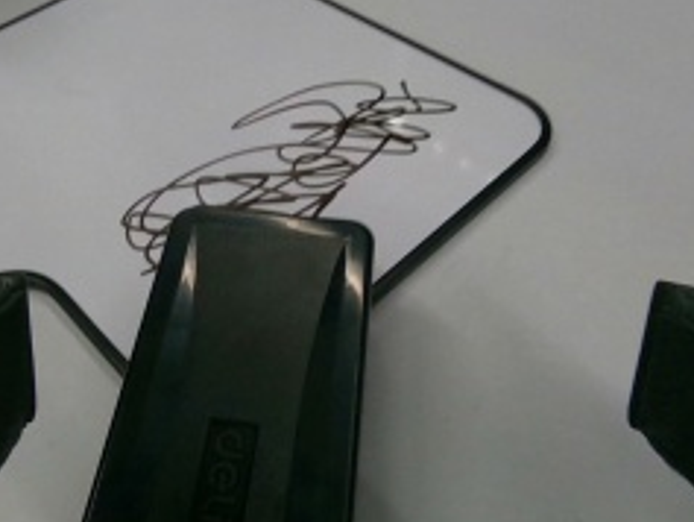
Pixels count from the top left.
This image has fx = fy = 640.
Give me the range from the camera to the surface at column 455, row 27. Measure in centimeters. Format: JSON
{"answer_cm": 26.3}
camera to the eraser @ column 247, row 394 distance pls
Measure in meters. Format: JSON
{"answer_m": 0.127}
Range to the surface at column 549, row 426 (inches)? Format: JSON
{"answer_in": 6.3}
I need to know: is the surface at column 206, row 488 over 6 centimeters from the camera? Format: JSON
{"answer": true}
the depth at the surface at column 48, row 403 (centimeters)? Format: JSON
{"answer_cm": 15.8}
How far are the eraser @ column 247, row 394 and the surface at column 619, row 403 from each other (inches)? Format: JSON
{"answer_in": 3.7}
